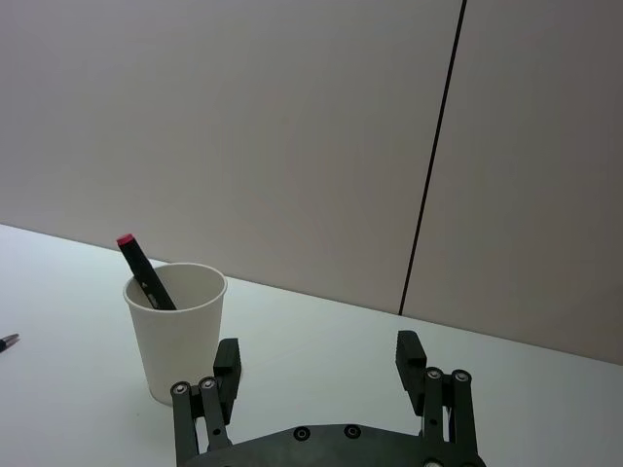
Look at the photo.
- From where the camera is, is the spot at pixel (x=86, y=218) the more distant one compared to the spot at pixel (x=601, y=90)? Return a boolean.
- true
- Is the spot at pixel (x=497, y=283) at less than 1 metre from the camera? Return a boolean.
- true
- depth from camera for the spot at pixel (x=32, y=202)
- I'd say 0.646 metres.
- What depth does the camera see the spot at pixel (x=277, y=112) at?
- Somewhere near 0.475 metres.
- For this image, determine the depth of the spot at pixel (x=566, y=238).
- I'd estimate 0.424 metres.
